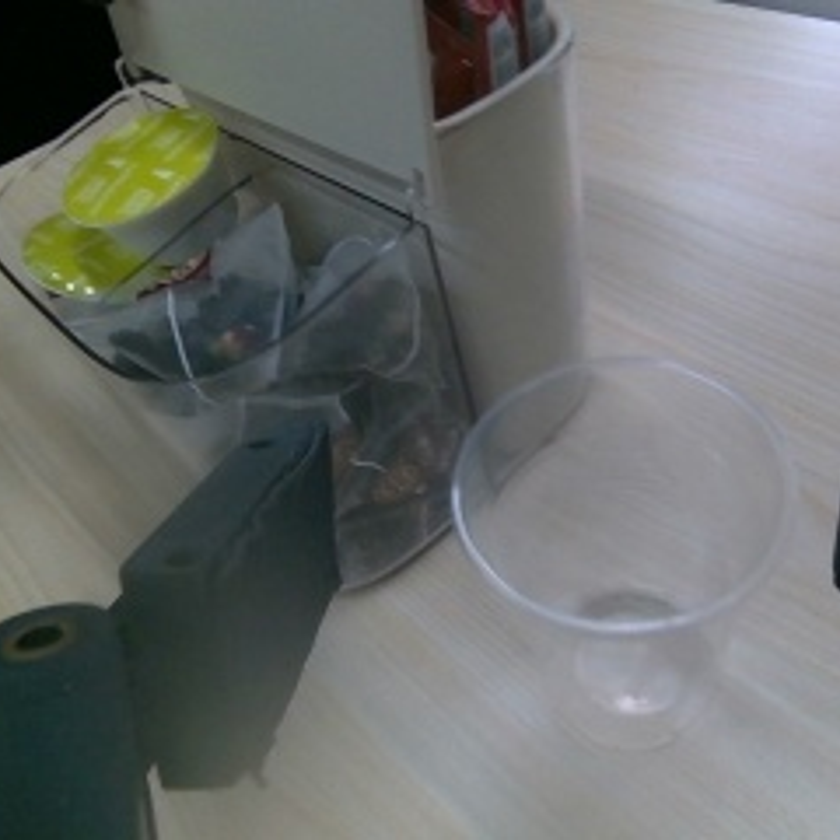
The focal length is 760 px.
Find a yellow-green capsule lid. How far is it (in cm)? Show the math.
Location: (141, 166)
Opposite edges: (67, 215), (210, 120)
Size in pixels = √((210 - 67)² + (215 - 120)²) = 172 px
Real size ≈ 5.2 cm
Distance = focal length · real size / size in pixels = 760 · 5.2 / 172 = 23.0 cm
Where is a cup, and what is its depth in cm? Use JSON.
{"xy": [631, 418], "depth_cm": 19.3}
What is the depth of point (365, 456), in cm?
21.9
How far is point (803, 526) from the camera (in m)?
0.249
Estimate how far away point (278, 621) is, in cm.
8.2
